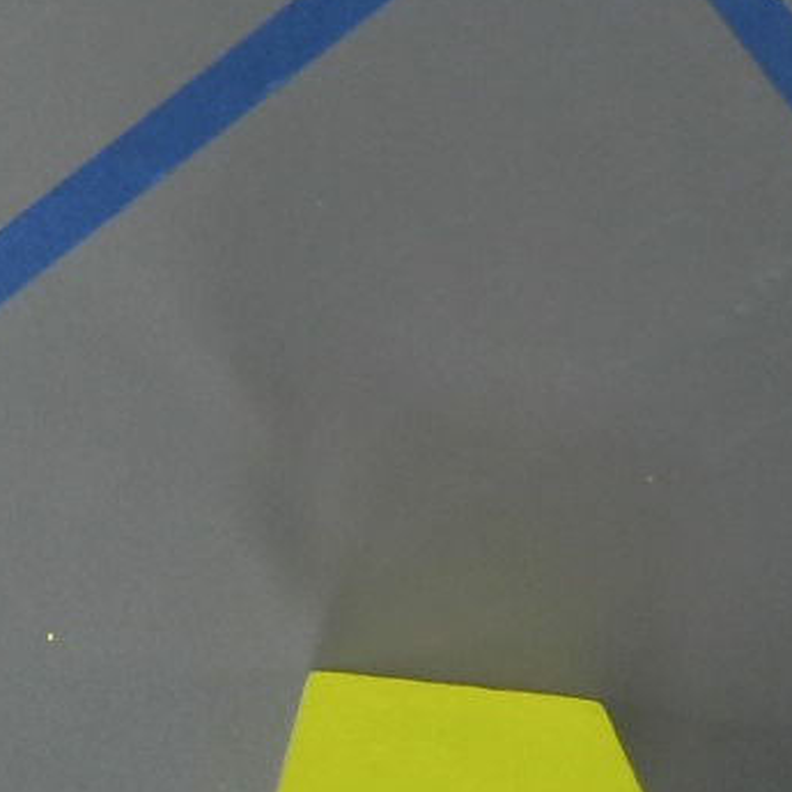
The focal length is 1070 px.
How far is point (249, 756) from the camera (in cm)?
18.5
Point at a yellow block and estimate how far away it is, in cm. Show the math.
Location: (409, 777)
Opposite edges: (283, 771), (630, 771)
Apparent span = 630 - 283 = 347 px
Actual span ≈ 5.0 cm
Distance = focal length × actual span / apparent span = 1070 × 5.0 / 347 = 15.4 cm
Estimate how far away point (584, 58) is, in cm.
18.1
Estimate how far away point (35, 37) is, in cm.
18.0
